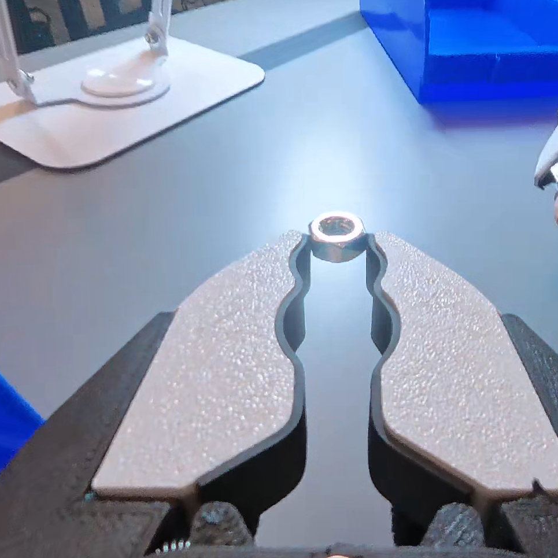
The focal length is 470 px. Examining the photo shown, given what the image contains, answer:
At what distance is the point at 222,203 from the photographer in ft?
1.045

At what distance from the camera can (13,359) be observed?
0.241 meters

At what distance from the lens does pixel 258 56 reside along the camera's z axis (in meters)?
0.490

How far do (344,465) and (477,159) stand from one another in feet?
0.864

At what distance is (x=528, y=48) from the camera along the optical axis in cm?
36.7

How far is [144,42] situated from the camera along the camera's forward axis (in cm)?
50.0

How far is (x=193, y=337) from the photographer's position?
92mm

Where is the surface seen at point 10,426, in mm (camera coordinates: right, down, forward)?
(-77, 43, 152)

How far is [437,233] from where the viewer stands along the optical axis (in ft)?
0.947

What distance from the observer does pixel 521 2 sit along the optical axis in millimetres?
526

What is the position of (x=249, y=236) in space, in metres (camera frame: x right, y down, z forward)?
(-0.015, -0.028, 0.295)

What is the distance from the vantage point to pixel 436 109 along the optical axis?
1.330ft

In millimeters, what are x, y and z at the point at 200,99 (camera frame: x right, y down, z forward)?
(-64, -159, 417)
